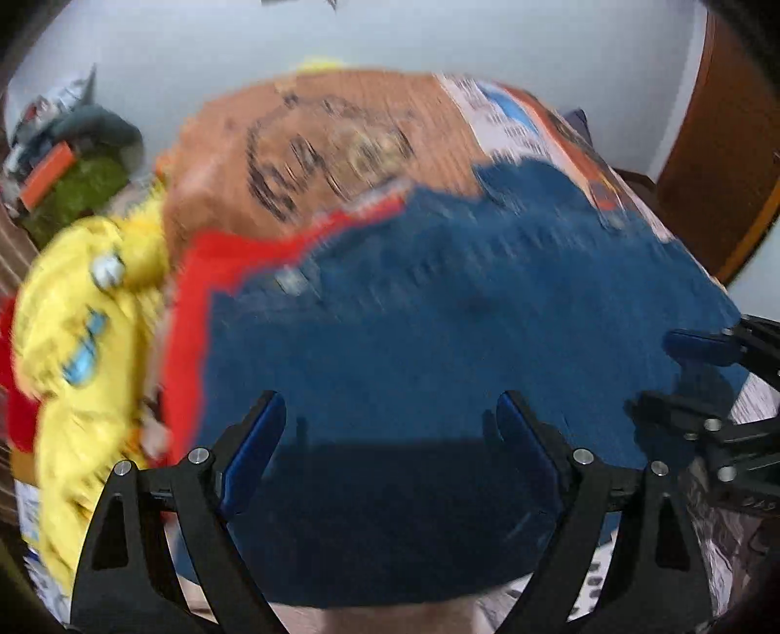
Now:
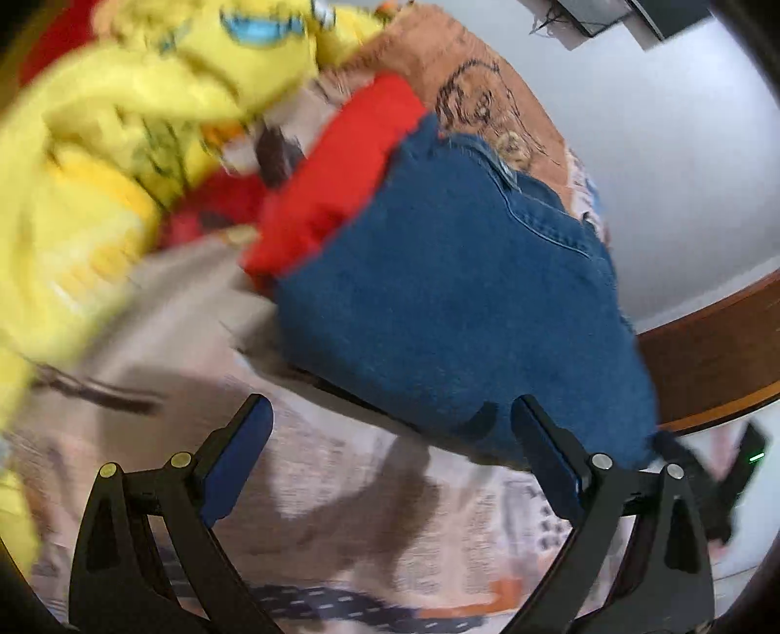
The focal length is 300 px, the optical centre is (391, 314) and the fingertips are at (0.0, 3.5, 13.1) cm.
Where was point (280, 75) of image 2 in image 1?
[120, 374]
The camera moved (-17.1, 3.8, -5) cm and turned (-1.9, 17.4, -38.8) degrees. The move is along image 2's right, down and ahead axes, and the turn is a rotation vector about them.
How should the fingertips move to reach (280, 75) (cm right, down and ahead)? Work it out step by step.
Match in image 1: (120, 374)
Lens distortion: too large to triangulate
Depth by eye: about 14.2 cm
Right of the camera: about -7.4 cm
Down from the camera: about -15.9 cm
From the fingertips = (right, down, depth) - fingertips = (-7.4, -15.9, 14.2) - (0.0, 3.5, 13.1) = (-7.4, -19.4, 1.1) cm
Would closing now pinch that exact spot? no
